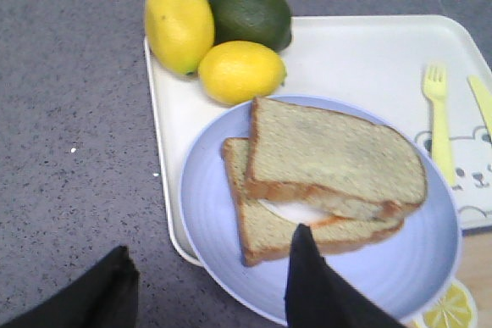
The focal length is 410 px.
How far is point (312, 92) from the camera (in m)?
0.435
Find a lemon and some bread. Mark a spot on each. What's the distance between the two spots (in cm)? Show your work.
Lemon: at (239, 71), depth ≈ 36.5 cm
Bread: at (353, 167), depth ≈ 31.2 cm
Difference in the image plane ≈ 12.0 cm
Depth difference = 36.5 − 31.2 = 5.3 cm
Total distance = √(difference in the image plane² + depth difference²) = √(12.0² + 5.3²) = 13.1 cm
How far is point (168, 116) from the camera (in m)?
0.393
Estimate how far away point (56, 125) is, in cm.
37.4
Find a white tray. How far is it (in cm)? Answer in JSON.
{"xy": [367, 63], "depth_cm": 46.5}
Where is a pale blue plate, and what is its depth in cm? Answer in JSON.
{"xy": [402, 271], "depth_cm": 32.6}
